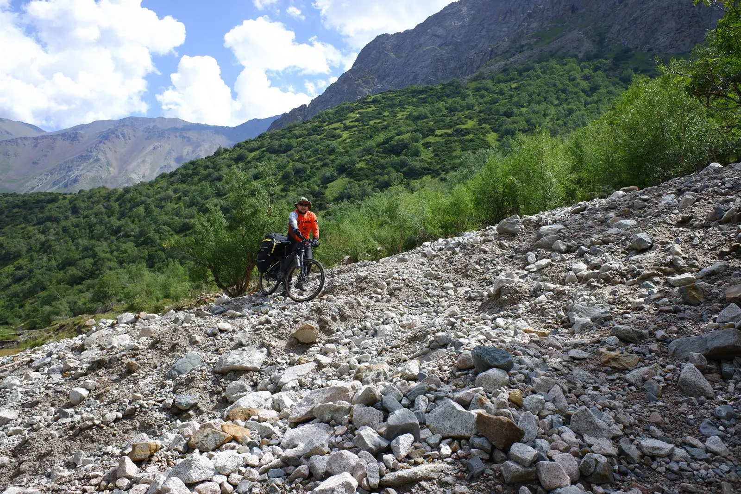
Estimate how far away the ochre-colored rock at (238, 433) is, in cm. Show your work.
Edge pixels: (221, 425), (243, 442)
Actual size: about 27.6 cm
Size in pixels = sqrt((243 - 221)^2 + (442 - 425)^2) = 28 px
Focal length: about 390 px
Depth = focal length * actual size / size in pixels = 390 * 27.6 / 28 = 384.4 cm
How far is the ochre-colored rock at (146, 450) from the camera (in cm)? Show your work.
Edge pixels: (128, 453), (160, 448)
Actual size: about 33.1 cm
Size in pixels = sqrt((160 - 128)^2 + (453 - 448)^2) = 32 px
Depth = focal length * actual size / size in pixels = 390 * 33.1 / 32 = 403.4 cm
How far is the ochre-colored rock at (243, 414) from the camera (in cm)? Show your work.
Edge pixels: (227, 414), (257, 413)
Actual size: about 34.1 cm
Size in pixels = sqrt((257 - 227)^2 + (414 - 413)^2) = 30 px
Depth = focal length * actual size / size in pixels = 390 * 34.1 / 30 = 443.3 cm
